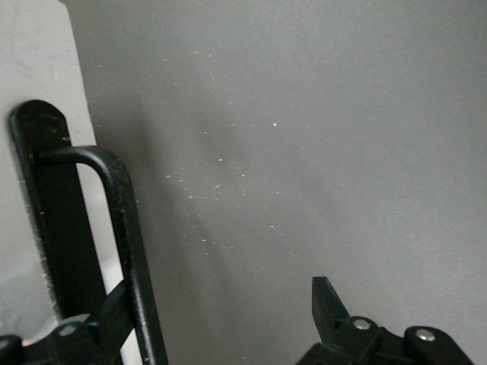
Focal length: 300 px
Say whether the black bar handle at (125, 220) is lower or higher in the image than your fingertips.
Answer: The black bar handle at (125, 220) is higher in the image.
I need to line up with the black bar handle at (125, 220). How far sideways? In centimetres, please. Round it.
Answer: 4 centimetres left or so.
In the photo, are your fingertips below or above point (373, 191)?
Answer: In the photo, the fingertips are below point (373, 191).
